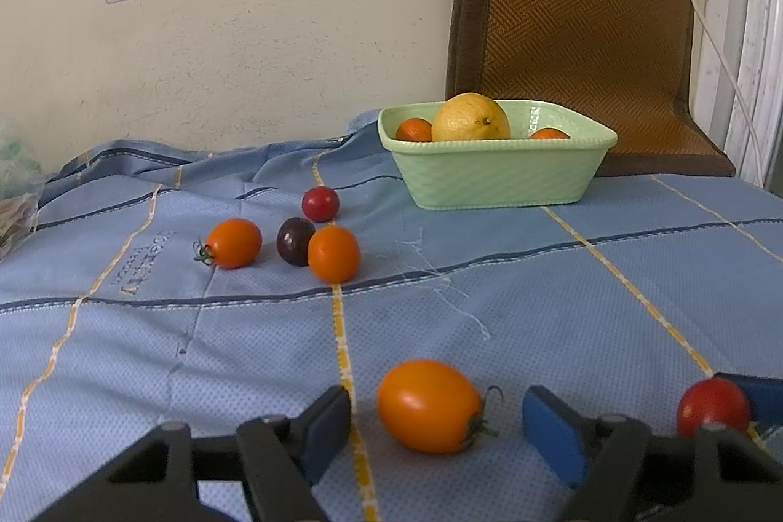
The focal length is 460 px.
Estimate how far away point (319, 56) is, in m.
0.411
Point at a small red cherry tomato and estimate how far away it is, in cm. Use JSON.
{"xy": [320, 203], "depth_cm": 29.4}
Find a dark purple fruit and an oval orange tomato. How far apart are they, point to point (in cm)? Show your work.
Dark purple fruit: at (295, 240), depth ≈ 24.1 cm
Oval orange tomato: at (430, 406), depth ≈ 13.7 cm
Gap in the image plane ≈ 10.0 cm
Depth gap = 24.1 - 13.7 = 10.4 cm
Total distance = √(gap in the image plane² + depth gap²) = √(10.0² + 10.4²) = 14.4 cm
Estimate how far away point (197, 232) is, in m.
0.286
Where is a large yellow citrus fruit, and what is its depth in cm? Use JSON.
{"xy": [472, 117], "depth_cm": 34.6}
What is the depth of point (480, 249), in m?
0.271
